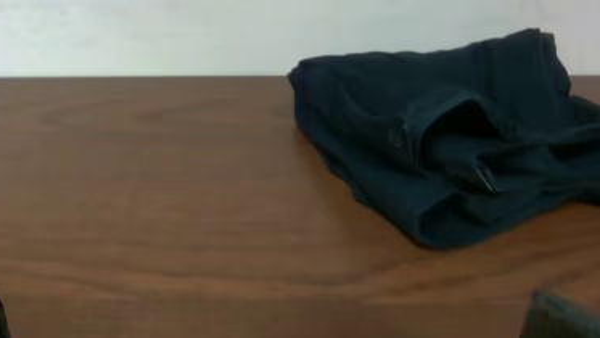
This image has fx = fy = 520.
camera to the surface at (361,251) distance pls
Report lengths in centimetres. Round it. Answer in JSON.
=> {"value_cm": 36}
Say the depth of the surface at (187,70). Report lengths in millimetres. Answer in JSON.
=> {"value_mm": 600}
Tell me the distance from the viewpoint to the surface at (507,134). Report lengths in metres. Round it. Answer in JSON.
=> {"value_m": 0.38}
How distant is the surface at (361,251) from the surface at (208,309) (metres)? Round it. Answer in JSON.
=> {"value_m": 0.11}
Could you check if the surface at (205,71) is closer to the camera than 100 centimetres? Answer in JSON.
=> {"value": true}
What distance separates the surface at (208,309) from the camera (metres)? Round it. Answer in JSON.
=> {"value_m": 0.31}
